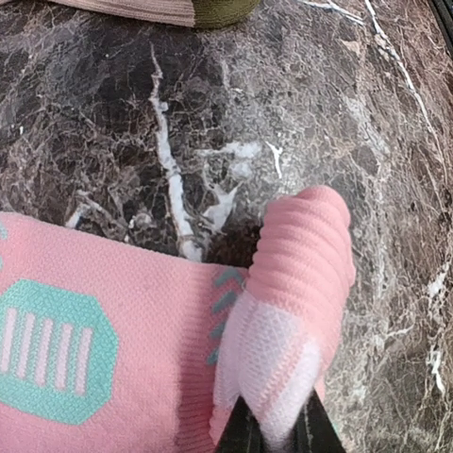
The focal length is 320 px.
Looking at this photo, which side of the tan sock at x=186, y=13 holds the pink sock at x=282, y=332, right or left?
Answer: right
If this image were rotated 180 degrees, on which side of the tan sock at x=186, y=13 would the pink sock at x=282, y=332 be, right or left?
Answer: left
